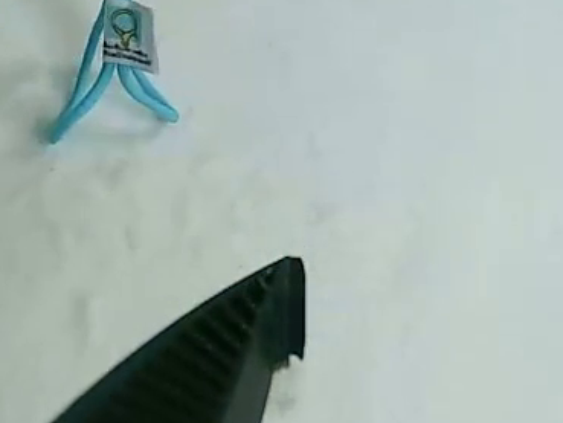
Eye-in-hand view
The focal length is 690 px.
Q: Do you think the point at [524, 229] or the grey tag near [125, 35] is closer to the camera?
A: the grey tag near [125, 35]
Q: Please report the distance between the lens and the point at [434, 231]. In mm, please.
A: 384 mm
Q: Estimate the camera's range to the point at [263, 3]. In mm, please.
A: 416 mm
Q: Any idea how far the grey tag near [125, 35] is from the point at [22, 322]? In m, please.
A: 0.13 m
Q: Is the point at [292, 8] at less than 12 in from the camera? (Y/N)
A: N
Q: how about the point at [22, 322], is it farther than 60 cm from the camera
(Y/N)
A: N
